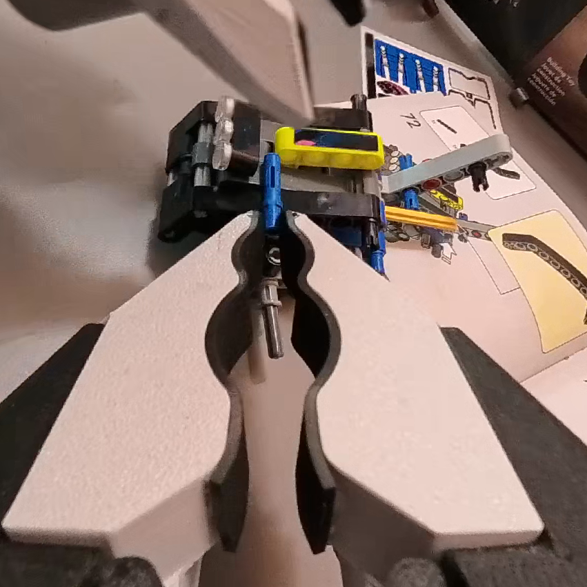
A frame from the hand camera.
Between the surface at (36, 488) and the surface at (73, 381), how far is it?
18 mm
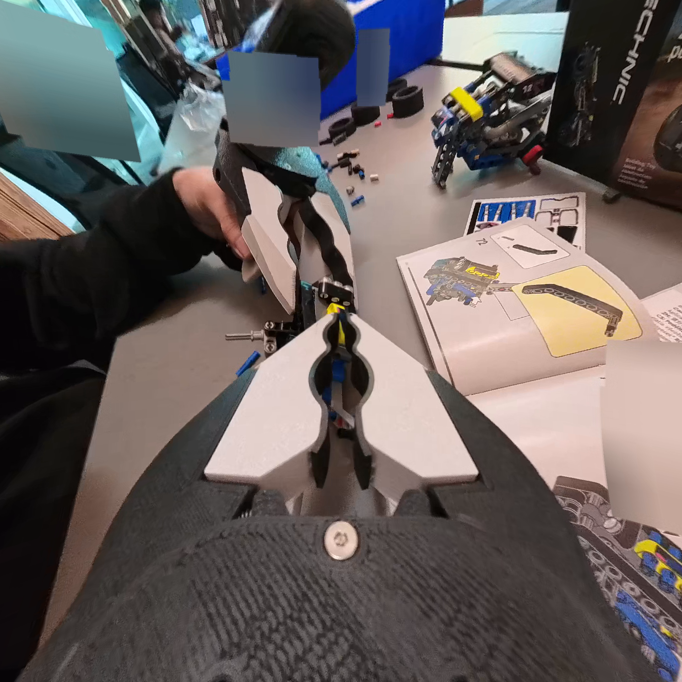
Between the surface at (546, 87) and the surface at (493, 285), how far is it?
165 mm
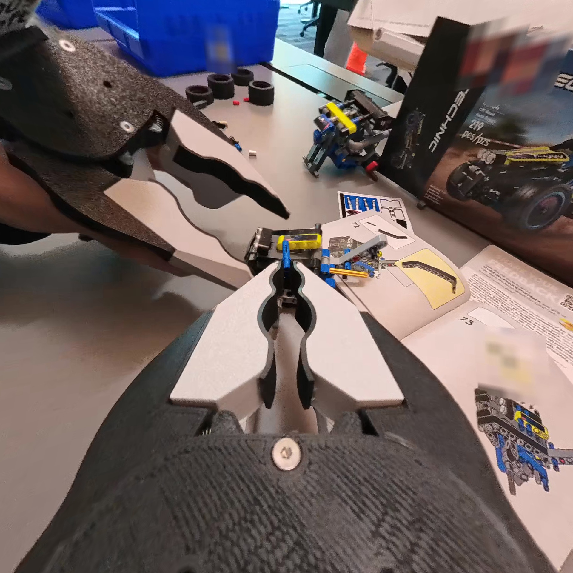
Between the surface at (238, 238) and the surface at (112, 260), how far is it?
108 mm
